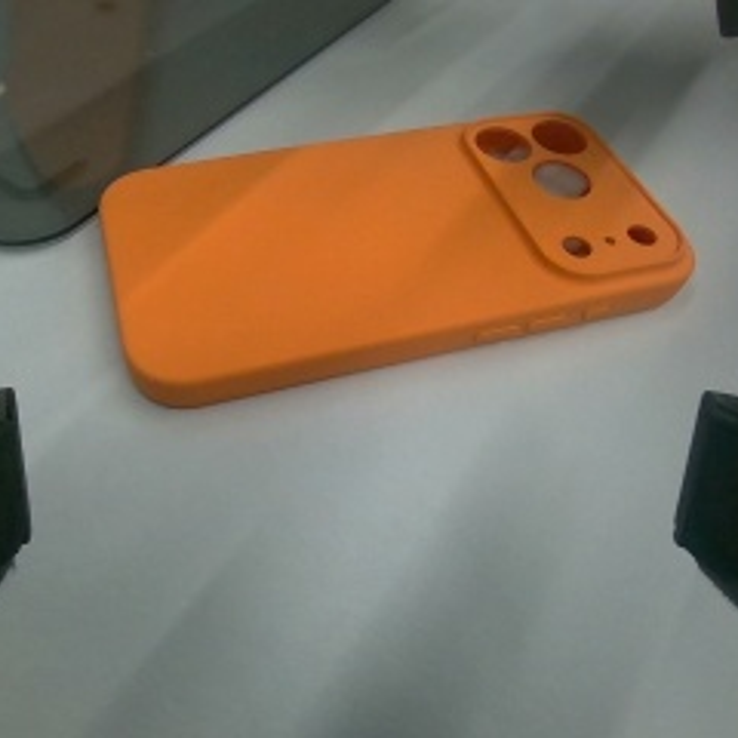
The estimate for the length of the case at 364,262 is 150 mm.
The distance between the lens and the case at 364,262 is 172 mm.
